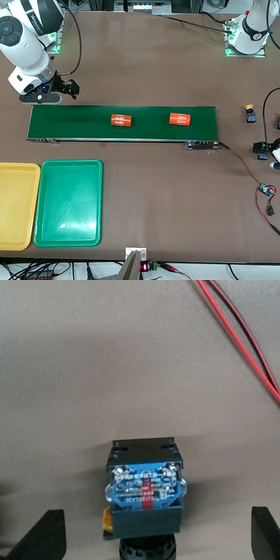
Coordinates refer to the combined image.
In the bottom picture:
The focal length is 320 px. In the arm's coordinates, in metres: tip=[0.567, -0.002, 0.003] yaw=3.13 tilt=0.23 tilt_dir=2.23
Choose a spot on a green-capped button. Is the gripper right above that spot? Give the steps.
Green-capped button: pixel (146, 494)
Spot straight below the gripper: (160, 515)
Error right in the picture ≈ -0.007 m
Error up in the picture ≈ 0.022 m
Picture right, in the arm's axes = (cos(yaw), sin(yaw)) = (cos(3.13), sin(3.13)) = (-1.000, 0.012)
Picture up, in the arm's axes = (-sin(yaw), cos(yaw)) = (-0.012, -1.000)
Move = error right × picture right + error up × picture up = -0.007 × (-1.000, 0.012) + 0.022 × (-0.012, -1.000) = (0.007, -0.022) m
Target = tip + move = (0.567, -0.002) + (0.007, -0.022) = (0.574, -0.024) m
Distance to move = √(0.007² + (-0.022)²) = 0.023 m
Lined up (within 0.02 m)? 0.023 ≥ 0.02, so no
